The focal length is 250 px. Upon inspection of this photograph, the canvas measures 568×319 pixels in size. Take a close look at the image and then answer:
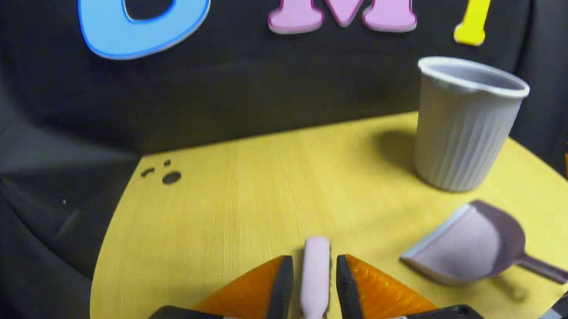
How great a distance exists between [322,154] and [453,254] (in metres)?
0.380

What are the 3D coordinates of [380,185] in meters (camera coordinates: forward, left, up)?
(0.452, -0.188, -0.061)

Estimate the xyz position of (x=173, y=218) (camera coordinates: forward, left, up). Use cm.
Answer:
(45.4, 22.6, -13.7)

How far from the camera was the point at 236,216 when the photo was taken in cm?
44.1

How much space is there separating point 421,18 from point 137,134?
79.9 centimetres

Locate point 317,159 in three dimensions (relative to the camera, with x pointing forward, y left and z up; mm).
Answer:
(560, -77, 1)

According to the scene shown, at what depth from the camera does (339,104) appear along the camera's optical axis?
1.982ft

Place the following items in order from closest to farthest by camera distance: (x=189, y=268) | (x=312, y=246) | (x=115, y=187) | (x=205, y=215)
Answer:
(x=312, y=246), (x=189, y=268), (x=205, y=215), (x=115, y=187)

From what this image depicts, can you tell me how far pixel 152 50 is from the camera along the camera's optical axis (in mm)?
406

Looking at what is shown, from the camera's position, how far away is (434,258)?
0.934 ft

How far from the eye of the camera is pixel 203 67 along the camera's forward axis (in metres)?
0.475

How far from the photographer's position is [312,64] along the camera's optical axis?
0.509m

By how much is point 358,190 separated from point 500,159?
397 millimetres

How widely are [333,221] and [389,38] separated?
47.7cm

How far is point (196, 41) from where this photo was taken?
1.399ft

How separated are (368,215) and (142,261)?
0.418 meters

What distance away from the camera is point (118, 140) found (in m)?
0.579

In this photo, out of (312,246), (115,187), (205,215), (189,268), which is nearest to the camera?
(312,246)

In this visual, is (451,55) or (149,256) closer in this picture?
(149,256)

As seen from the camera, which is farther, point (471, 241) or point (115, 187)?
point (115, 187)

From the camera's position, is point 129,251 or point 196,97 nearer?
point 129,251

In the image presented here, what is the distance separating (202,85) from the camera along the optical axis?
1.667ft

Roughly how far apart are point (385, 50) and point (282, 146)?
0.378 m
